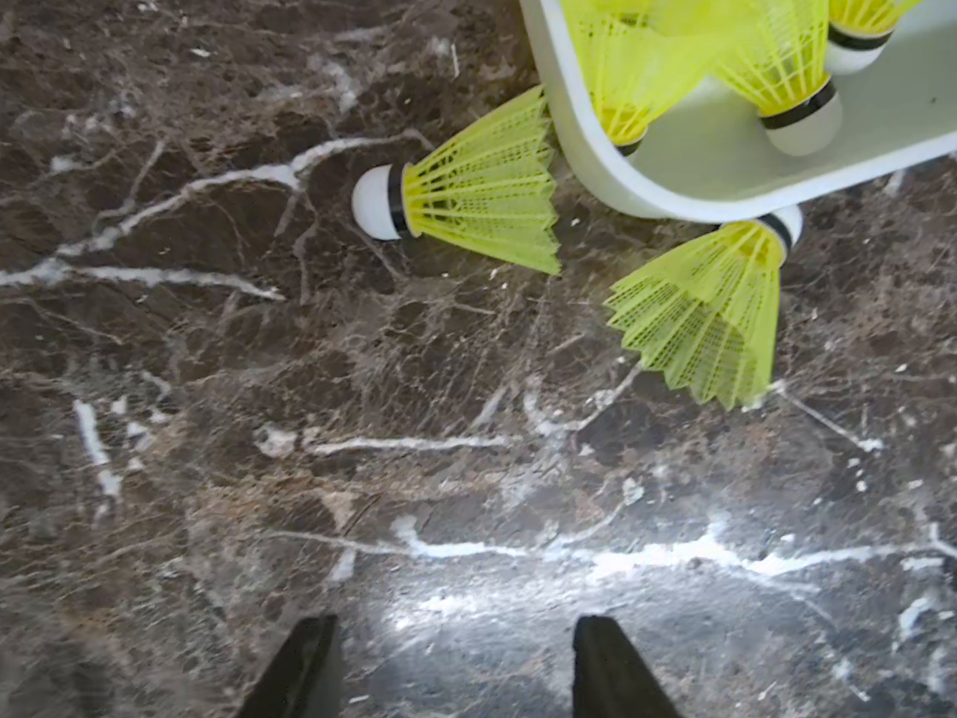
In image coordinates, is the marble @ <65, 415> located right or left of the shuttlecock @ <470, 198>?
left
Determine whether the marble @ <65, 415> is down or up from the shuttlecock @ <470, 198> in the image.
down
